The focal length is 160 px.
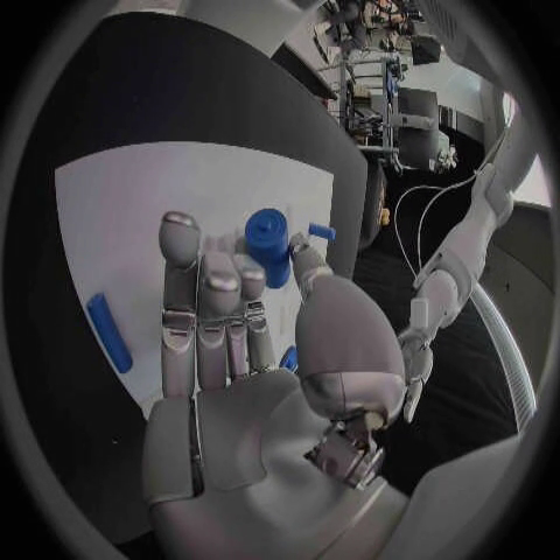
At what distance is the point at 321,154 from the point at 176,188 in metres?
0.25

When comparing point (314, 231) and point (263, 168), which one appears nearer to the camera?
point (263, 168)

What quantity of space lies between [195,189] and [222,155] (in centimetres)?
3.5

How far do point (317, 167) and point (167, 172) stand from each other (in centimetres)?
23.9

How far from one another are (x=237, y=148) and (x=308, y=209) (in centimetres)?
14.6

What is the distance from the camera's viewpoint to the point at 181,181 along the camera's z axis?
98 millimetres

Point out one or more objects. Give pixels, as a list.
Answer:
- blue bar (106, 333)
- blue cylinder (267, 244)

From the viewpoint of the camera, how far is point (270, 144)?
15.6cm

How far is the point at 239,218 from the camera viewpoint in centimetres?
14.9

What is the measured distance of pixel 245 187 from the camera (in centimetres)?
14.4

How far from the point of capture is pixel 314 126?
20.7cm

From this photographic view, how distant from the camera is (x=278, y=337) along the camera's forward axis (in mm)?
266

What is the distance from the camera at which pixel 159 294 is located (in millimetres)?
105

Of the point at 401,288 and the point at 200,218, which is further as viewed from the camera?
the point at 401,288

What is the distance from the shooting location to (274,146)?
16.2 centimetres

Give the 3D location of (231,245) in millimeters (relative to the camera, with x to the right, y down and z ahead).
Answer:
(-43, -27, 149)

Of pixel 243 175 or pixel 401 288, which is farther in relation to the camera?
pixel 401 288

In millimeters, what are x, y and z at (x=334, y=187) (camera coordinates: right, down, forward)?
(130, -164, 311)
